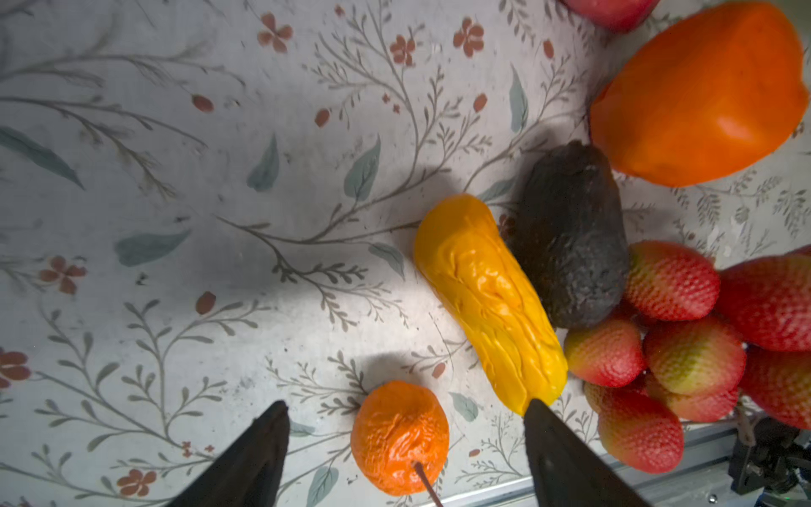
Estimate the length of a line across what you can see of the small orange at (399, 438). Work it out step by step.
True size ≈ 5.1 cm
Endpoints: (353, 427), (448, 451)
Apparent size = sqrt((448 - 353)^2 + (451 - 427)^2) = 98 px
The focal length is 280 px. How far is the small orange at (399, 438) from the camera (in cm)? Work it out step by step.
Distance = focal length * true size / apparent size = 280 * 5.1 / 98 = 14.6 cm
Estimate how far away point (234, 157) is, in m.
0.130
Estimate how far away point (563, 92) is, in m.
0.165
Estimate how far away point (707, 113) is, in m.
0.117
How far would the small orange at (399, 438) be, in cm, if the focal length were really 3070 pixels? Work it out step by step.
Distance = focal length * true size / apparent size = 3070 * 5.1 / 98 = 159.8 cm
